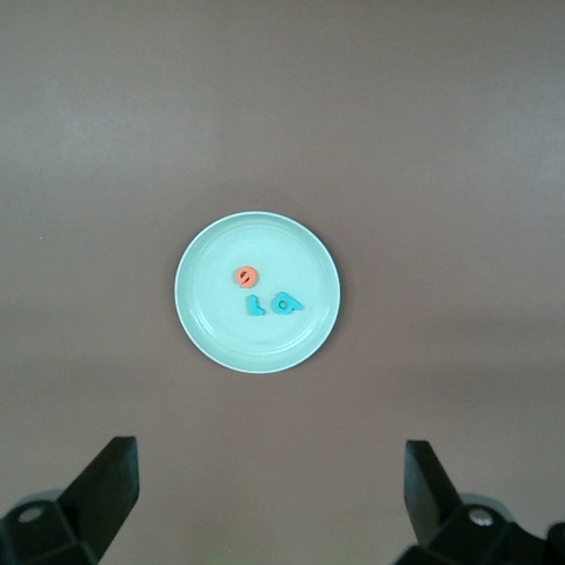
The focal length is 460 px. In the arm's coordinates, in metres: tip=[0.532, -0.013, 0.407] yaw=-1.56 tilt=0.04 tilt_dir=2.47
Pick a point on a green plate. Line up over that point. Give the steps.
Green plate: at (210, 324)
Where the gripper would land: (301, 285)
Offset right in the picture ~ -0.116 m
Offset up in the picture ~ -0.049 m
Picture right, in the arm's axes = (cos(yaw), sin(yaw)) = (cos(-1.56), sin(-1.56)) = (0.011, -1.000)
Picture up, in the arm's axes = (-sin(yaw), cos(yaw)) = (1.000, 0.011)
Move = offset right * picture right + offset up * picture up = -0.116 * (0.011, -1.000) + (-0.049) * (1.000, 0.011) = (-0.050, 0.115) m
New position = tip + move = (0.532, -0.013) + (-0.050, 0.115) = (0.482, 0.102) m
Distance to move = sqrt((-0.050)**2 + 0.115**2) = 0.125 m
Lined up to begin with (within 0.02 m)? 0.125 >= 0.02, so no
